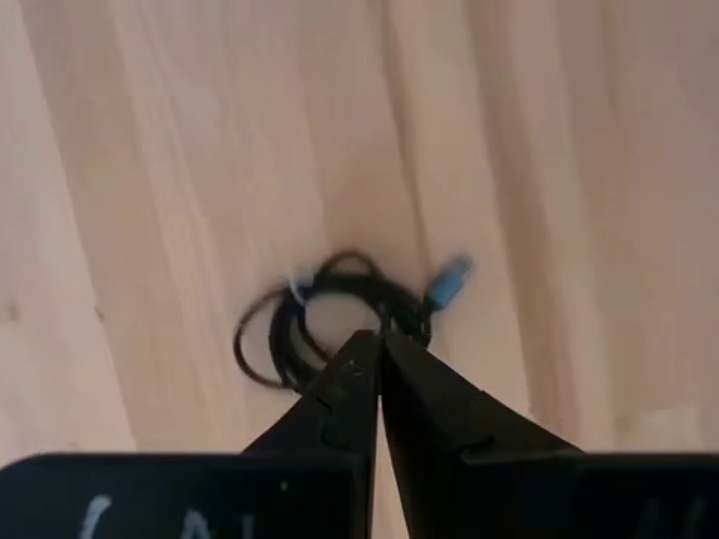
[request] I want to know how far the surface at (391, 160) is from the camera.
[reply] 27.7 cm
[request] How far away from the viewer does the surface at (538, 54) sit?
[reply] 27.4 cm
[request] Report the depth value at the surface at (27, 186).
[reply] 27.1 cm
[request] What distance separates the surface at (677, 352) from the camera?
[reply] 29.5 cm
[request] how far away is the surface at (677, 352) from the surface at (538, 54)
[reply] 19.1 cm
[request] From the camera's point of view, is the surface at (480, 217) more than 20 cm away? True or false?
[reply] True
